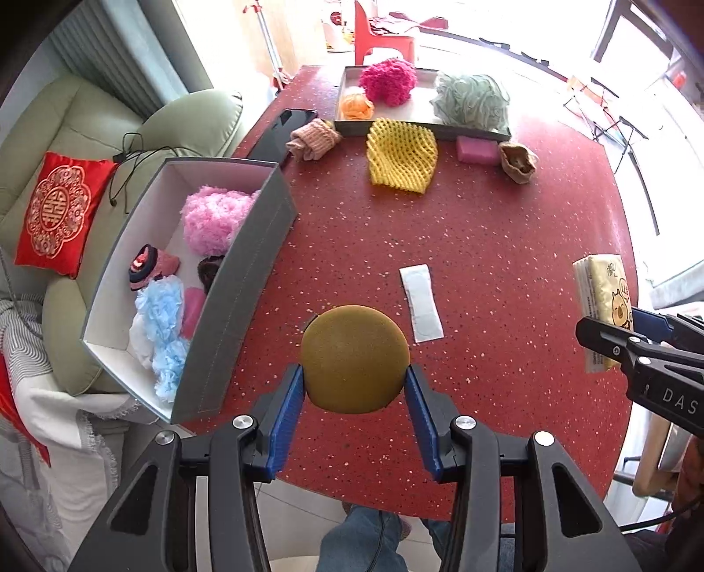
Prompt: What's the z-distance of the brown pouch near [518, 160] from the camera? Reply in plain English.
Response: Estimated at 30.0 centimeters.

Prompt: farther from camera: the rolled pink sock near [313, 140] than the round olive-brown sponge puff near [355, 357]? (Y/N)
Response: Y

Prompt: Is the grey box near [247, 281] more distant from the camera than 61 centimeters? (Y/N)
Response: N

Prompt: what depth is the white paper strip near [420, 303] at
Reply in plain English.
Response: Roughly 29.8 centimeters.

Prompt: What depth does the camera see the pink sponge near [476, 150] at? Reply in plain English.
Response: That's 33.2 centimeters.

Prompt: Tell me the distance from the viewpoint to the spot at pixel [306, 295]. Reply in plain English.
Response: The depth is 31.3 centimeters.

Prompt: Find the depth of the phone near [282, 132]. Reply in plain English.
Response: It's about 38.1 centimeters away.

